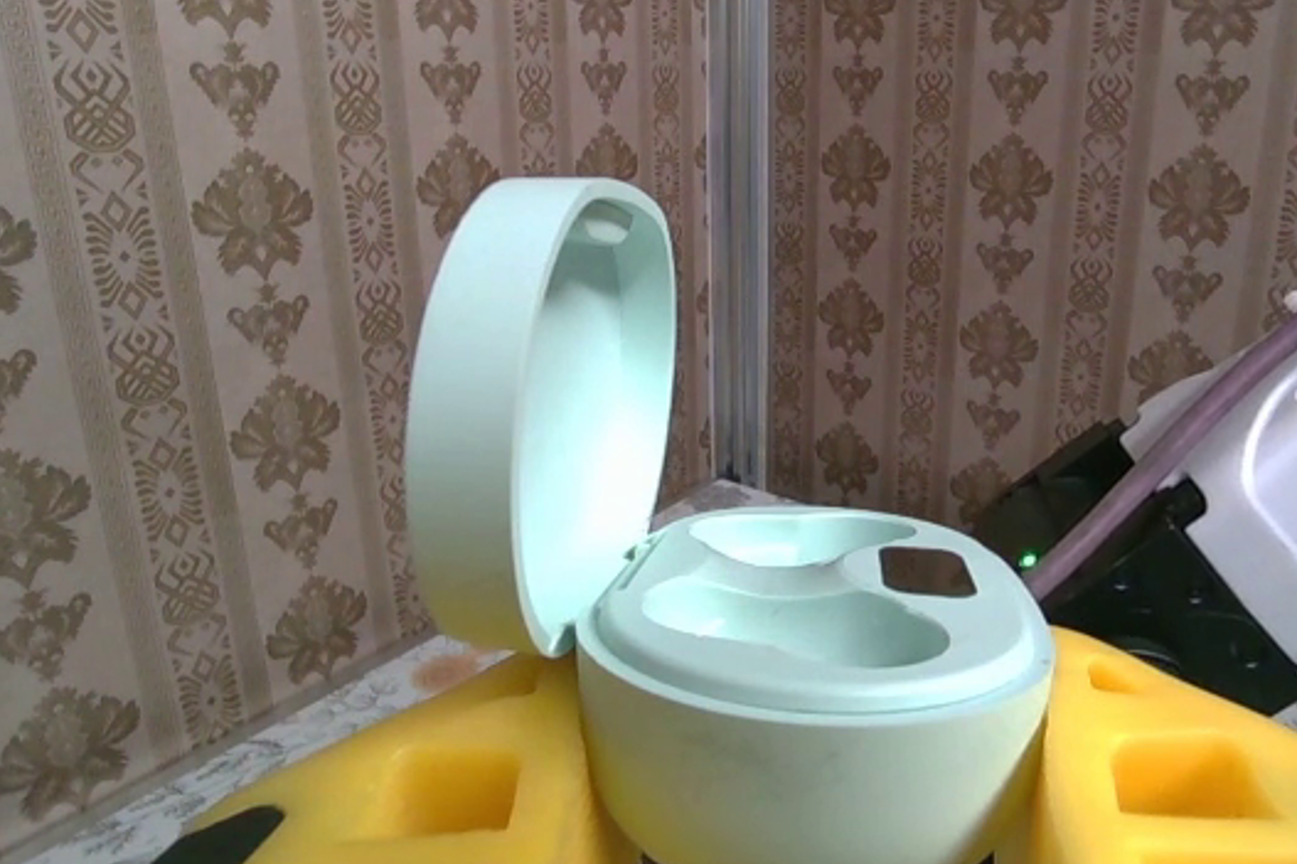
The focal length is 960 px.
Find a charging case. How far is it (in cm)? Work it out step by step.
Pixel: (815, 683)
Edges: (428, 302), (977, 863)
Span in the image = √((977 − 428)² + (863 − 302)²) = 785 px
True span ≈ 5.6 cm
Distance from the camera = focal length × true span ÷ span in the image = 960 × 5.6 ÷ 785 = 6.8 cm
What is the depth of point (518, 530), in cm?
6.3
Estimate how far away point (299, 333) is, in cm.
58.2
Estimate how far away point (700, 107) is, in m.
0.85
